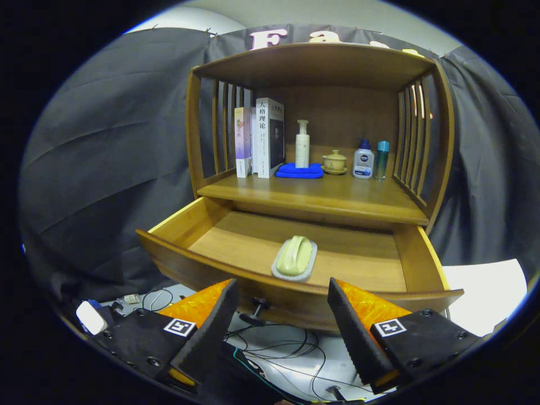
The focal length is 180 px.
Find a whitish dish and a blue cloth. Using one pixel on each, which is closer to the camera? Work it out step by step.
Whitish dish: at (294, 257), depth: about 33.7 cm
Blue cloth: at (299, 171), depth: about 51.1 cm
Compare the depths: 33.7 < 51.1
Answer: whitish dish
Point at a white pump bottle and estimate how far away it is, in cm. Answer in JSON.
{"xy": [302, 144], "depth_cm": 52.6}
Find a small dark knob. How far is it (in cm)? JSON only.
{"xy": [260, 306], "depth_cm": 20.2}
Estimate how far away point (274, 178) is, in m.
0.514
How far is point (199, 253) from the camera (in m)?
0.375
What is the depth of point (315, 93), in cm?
51.7
